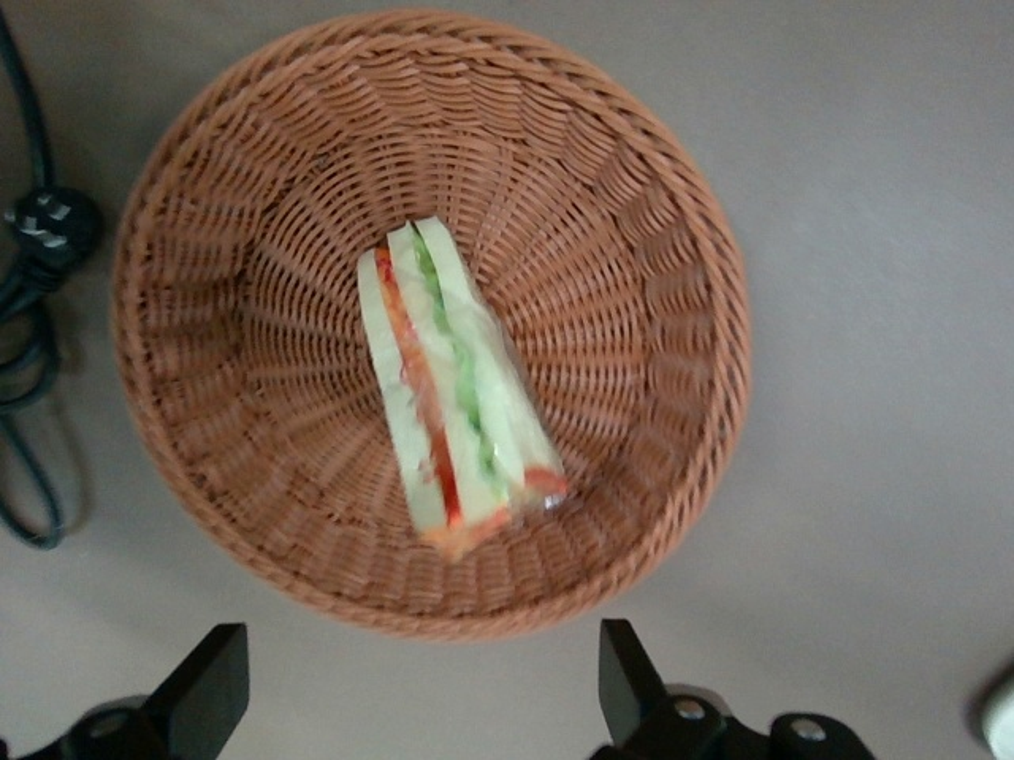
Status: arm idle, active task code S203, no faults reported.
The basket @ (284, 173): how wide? Approximately 28.5 centimeters
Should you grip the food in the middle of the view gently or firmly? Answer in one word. Gently
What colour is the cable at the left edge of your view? The cable is a dark, nearly black colour.
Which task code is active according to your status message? Task code S203
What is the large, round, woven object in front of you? It is a wicker basket.
